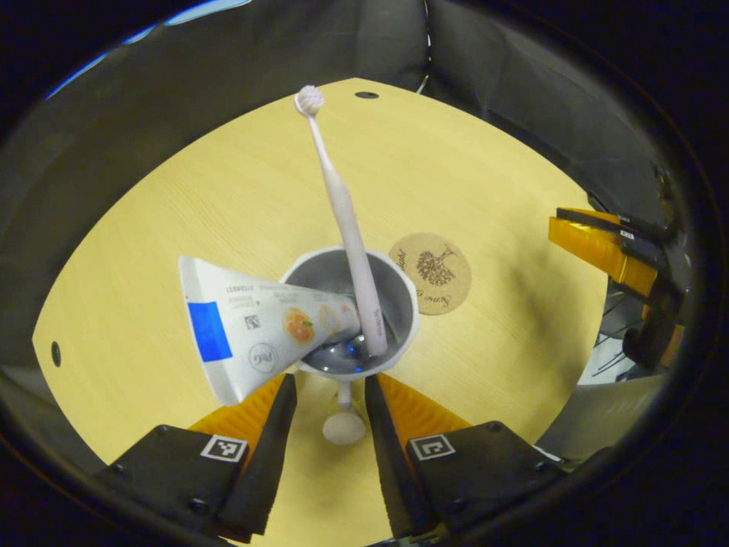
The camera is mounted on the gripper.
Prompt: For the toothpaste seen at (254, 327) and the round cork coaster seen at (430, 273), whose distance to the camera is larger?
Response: round cork coaster

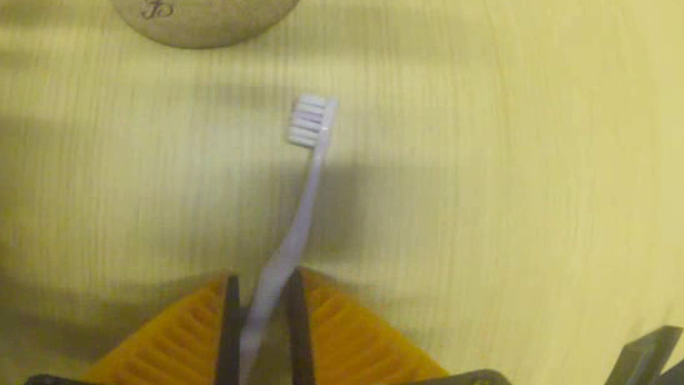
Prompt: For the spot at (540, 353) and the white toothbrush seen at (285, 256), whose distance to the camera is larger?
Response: spot at (540, 353)

